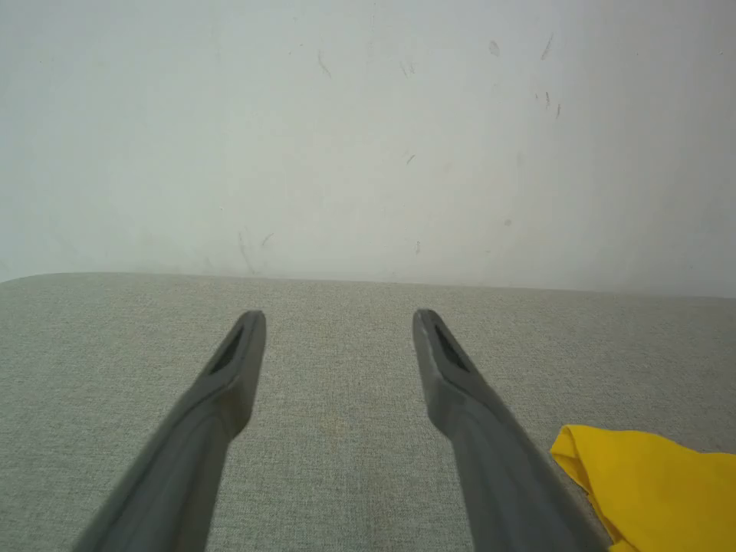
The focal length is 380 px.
Along the camera's viewing axis, the pale wall near <356, 138> is 49.5cm out.
In the comparison between the point at <695, 205> and the point at <267, 432>, the closer to the camera is the point at <267, 432>.
Relative to the camera, the point at <71, 444> sits at a depth of 22.8cm.
The camera sees the point at <75, 315> at a depth of 35.9cm.
